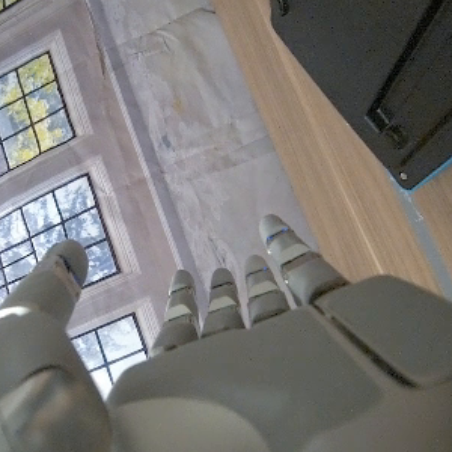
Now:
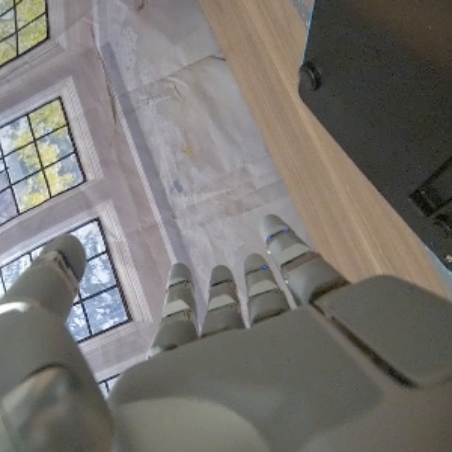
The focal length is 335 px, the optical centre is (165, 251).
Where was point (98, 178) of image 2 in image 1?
[87, 133]
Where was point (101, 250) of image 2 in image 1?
[91, 205]
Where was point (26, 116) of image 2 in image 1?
[15, 71]
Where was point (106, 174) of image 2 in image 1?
[95, 129]
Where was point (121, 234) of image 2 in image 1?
[110, 189]
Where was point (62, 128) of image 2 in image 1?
[51, 83]
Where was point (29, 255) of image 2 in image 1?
[20, 210]
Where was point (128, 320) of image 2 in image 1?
[117, 272]
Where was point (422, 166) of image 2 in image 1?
[374, 78]
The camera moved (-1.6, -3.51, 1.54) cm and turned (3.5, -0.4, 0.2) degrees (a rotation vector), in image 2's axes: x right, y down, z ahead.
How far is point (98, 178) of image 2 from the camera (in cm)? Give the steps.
In image 1: (87, 133)
Lens distortion: small, but non-square pixels can throw off triangulation
Estimated depth ≈ 56.9 cm
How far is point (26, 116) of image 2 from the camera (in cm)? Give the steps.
In image 1: (15, 71)
Lens distortion: small, but non-square pixels can throw off triangulation
Estimated depth ≈ 61.6 cm
